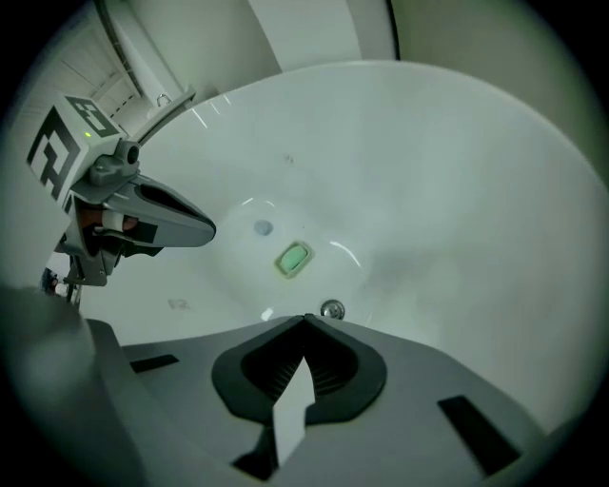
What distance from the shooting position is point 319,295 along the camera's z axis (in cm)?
41.9

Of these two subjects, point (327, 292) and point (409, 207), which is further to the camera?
point (327, 292)

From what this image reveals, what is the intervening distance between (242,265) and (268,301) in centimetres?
16.6

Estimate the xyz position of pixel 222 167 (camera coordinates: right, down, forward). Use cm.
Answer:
(-30.7, -28.1, 45.0)

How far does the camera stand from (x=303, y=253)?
0.467 meters

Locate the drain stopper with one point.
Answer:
[331, 309]

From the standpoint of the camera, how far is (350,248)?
43.6cm

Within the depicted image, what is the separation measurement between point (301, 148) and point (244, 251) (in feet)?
1.295

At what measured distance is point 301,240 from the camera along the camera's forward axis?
1.594 ft

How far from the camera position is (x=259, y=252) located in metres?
0.501

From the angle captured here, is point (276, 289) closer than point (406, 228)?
No

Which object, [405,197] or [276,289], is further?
[276,289]

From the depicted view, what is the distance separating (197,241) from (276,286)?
35.0cm

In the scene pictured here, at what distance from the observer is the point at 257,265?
0.485 m

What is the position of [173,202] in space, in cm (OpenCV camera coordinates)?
(-13.5, -4.3, 11.4)

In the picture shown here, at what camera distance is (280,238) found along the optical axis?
504 millimetres

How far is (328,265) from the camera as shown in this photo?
0.440 meters

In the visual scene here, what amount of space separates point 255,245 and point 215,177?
0.309 m

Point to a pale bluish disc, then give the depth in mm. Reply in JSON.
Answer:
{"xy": [263, 227], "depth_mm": 531}
